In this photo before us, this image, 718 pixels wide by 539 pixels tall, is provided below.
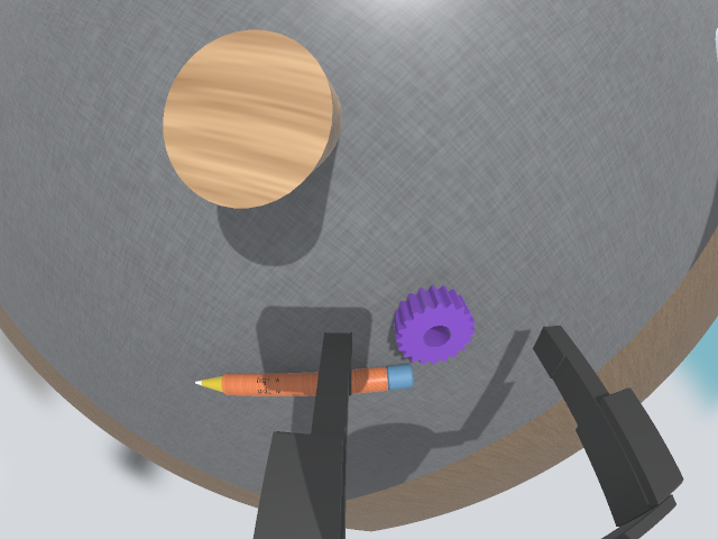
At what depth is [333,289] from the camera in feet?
0.441

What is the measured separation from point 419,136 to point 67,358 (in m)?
0.381

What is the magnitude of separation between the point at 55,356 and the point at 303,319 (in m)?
0.339

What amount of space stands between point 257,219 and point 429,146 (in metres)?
0.079

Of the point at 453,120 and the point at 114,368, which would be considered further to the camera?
the point at 114,368

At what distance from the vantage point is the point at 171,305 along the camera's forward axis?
140mm

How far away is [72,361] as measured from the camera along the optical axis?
0.180 meters

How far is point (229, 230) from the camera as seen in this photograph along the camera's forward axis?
4.70 inches

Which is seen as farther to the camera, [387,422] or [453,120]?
[387,422]

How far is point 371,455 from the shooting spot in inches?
8.68

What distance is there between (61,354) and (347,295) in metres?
0.337

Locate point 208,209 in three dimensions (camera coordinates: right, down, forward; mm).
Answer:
(-69, -27, 114)

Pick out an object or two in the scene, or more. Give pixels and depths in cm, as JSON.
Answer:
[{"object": "gear", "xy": [430, 317], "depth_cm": 12.3}, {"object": "marker", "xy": [309, 382], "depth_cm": 15.1}, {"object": "cylinder", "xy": [250, 119], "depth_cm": 5.8}]

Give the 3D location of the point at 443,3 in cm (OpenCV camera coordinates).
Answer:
(3.4, -10.5, 7.3)

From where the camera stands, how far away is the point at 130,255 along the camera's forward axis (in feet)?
0.407

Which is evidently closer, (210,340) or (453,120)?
(453,120)

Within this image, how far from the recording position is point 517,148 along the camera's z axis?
102mm

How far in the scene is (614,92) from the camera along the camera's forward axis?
82mm
